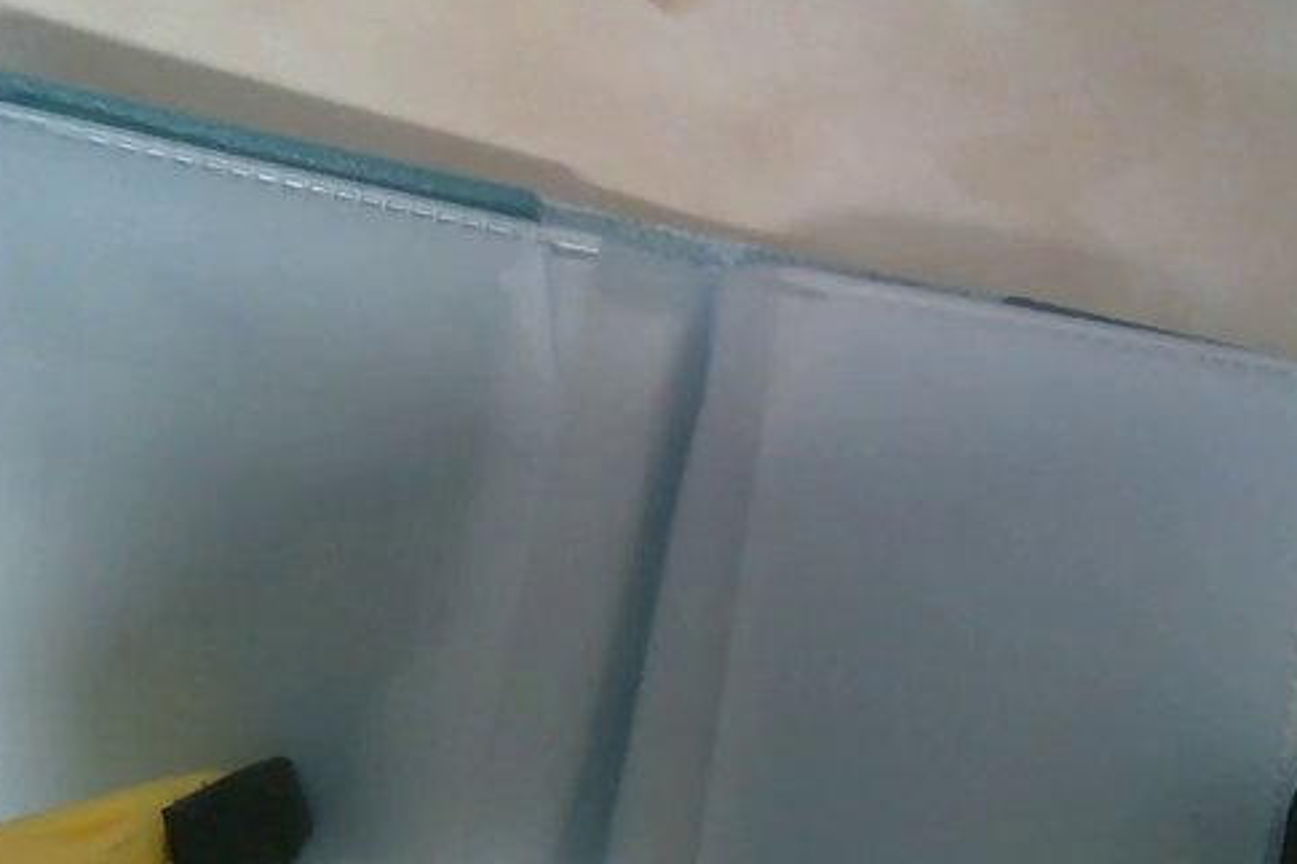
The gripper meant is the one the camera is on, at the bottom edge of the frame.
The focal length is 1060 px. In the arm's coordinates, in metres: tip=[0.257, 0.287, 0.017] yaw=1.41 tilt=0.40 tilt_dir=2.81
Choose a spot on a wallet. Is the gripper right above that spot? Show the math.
Wallet: pixel (768, 654)
Going straight down, the gripper lands at: (778, 810)
Offset right in the picture ~ 0.000 m
Offset up in the picture ~ 0.014 m
Picture right, in the arm's axes = (cos(yaw), sin(yaw)) = (cos(1.41), sin(1.41)) = (0.160, 0.987)
Picture up, in the arm's axes = (-sin(yaw), cos(yaw)) = (-0.987, 0.160)
Move = offset right * picture right + offset up * picture up = 0.000 * (0.160, 0.987) + 0.014 * (-0.987, 0.160) = (-0.014, 0.002) m
New position = tip + move = (0.257, 0.287) + (-0.014, 0.002) = (0.243, 0.289) m
Length of the move = sqrt((-0.014)**2 + 0.002**2) = 0.014 m
Lined up (within 0.02 m)? 0.014 < 0.02, so yes
